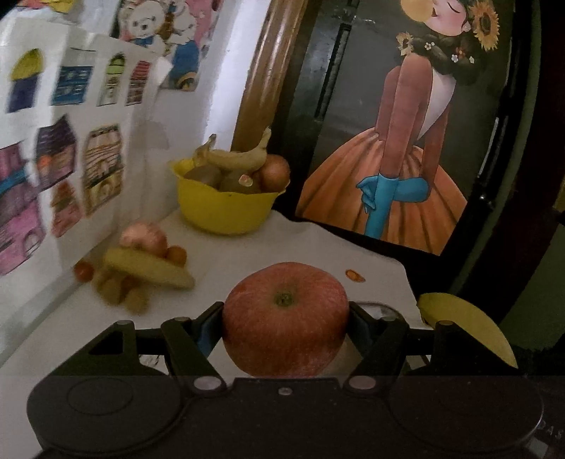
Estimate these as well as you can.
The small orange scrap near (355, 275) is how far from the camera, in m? 0.466 m
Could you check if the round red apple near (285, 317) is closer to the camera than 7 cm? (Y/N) N
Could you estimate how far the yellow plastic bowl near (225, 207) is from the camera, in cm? 39.9 cm
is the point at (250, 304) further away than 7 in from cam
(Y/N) N
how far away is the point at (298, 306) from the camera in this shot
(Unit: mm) 119 mm
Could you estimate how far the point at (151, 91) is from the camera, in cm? 29.5 cm
